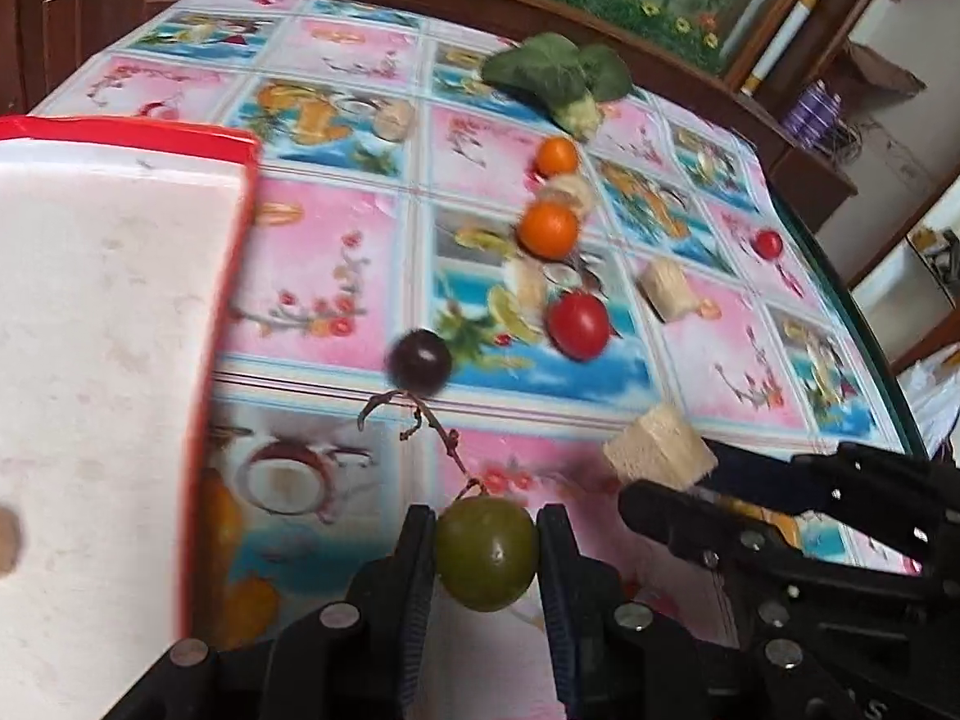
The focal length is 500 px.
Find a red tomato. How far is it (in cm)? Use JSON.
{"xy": [579, 323], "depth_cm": 23.5}
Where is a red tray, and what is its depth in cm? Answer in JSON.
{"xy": [221, 285], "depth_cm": 16.7}
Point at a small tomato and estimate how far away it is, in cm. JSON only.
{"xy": [767, 244], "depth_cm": 42.2}
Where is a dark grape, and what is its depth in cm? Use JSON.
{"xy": [419, 360], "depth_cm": 19.2}
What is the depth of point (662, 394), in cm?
26.1
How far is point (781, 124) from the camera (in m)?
1.197
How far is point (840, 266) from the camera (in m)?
1.351
